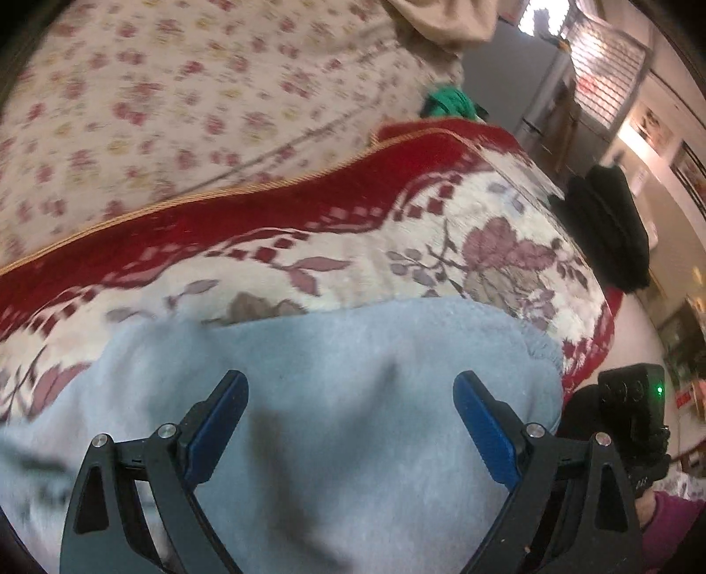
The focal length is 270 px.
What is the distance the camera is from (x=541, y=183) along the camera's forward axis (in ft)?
1.492

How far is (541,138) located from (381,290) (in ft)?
3.330

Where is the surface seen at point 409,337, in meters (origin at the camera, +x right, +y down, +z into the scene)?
(0.043, 0.030, 0.194)

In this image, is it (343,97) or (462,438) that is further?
(343,97)

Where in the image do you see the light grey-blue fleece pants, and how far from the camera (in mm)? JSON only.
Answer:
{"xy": [344, 389], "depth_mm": 154}

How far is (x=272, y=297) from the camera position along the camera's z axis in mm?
246

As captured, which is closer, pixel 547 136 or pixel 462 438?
pixel 462 438

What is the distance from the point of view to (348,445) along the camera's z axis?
130 millimetres

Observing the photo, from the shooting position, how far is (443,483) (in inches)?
4.79

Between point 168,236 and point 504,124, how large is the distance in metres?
1.044

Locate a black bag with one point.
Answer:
[613,225]

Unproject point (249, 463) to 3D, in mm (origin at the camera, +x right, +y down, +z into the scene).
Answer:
(-50, 82, 109)

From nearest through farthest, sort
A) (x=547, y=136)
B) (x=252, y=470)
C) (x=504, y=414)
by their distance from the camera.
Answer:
(x=504, y=414)
(x=252, y=470)
(x=547, y=136)

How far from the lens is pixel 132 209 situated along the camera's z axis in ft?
0.828

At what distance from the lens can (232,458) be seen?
108 millimetres

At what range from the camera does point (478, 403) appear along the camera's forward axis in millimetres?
86

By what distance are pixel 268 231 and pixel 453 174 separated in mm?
293

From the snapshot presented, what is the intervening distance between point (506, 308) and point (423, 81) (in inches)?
20.82

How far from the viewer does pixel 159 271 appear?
0.236 m
